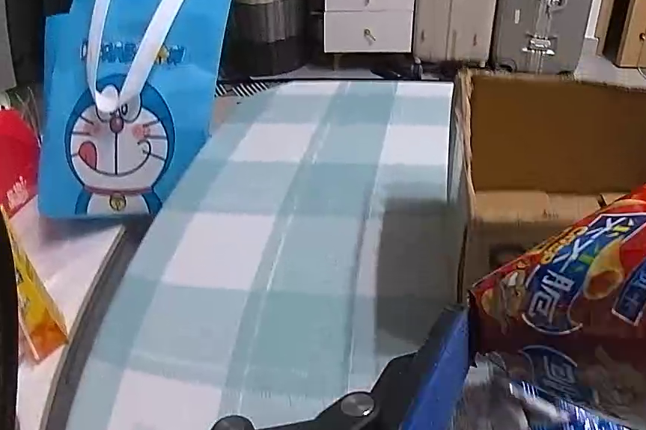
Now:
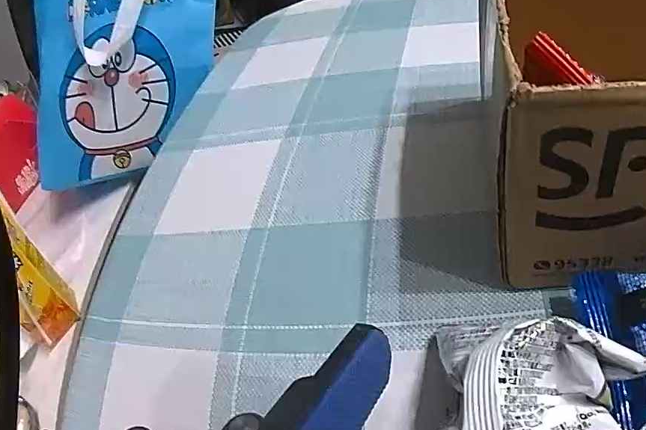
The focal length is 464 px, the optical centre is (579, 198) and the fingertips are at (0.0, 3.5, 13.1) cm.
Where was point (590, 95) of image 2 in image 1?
[528, 224]
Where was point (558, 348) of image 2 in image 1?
[495, 400]
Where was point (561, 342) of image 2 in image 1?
[497, 396]
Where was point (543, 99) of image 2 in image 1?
[493, 227]
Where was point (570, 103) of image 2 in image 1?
[513, 228]
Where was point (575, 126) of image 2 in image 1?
[516, 244]
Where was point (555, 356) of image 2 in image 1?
[493, 405]
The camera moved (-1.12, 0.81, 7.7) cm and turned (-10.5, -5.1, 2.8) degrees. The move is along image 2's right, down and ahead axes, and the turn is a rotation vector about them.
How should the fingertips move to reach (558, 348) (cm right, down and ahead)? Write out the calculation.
Same point in image 1: (495, 400)
Lens distortion: too large to triangulate
Depth by eye ~ 16.8 cm
Right of the camera ~ -0.8 cm
Down from the camera ~ 5.6 cm
From the fingertips = (right, down, depth) - fingertips = (-0.8, 5.6, 16.8) - (0.0, 3.5, 13.1) = (-0.8, 2.1, 3.7) cm
Between the fingers? no
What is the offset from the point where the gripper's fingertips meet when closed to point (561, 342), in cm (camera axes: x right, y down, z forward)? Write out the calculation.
Same point in image 1: (497, 396)
Lens distortion: too large to triangulate
Depth by eye ~ 16.7 cm
Right of the camera ~ -0.7 cm
Down from the camera ~ 5.4 cm
From the fingertips = (right, down, depth) - fingertips = (-0.7, 5.4, 16.7) - (0.0, 3.5, 13.1) = (-0.7, 1.9, 3.6) cm
Between the fingers? no
